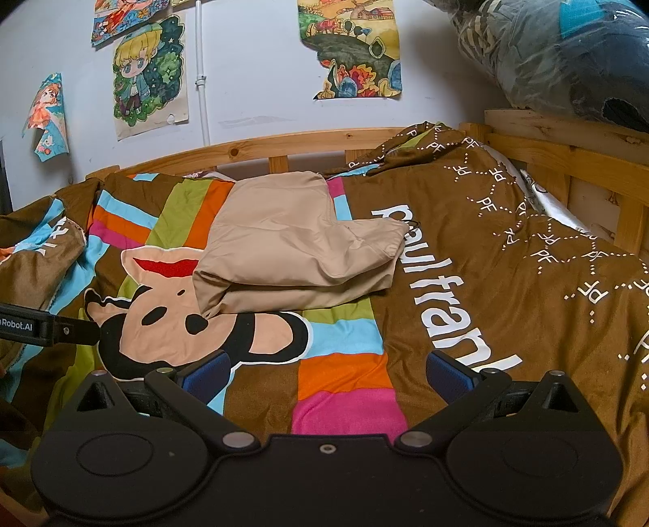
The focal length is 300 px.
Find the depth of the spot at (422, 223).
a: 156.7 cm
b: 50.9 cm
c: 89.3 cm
b
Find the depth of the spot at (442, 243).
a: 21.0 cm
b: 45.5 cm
b
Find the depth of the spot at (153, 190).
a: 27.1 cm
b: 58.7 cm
b
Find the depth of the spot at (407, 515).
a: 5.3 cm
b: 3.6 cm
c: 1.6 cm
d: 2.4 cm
b
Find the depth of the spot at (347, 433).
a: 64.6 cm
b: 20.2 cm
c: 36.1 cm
b
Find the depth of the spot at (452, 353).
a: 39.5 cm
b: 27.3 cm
b
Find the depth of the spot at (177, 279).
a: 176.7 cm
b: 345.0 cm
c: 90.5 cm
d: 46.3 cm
d
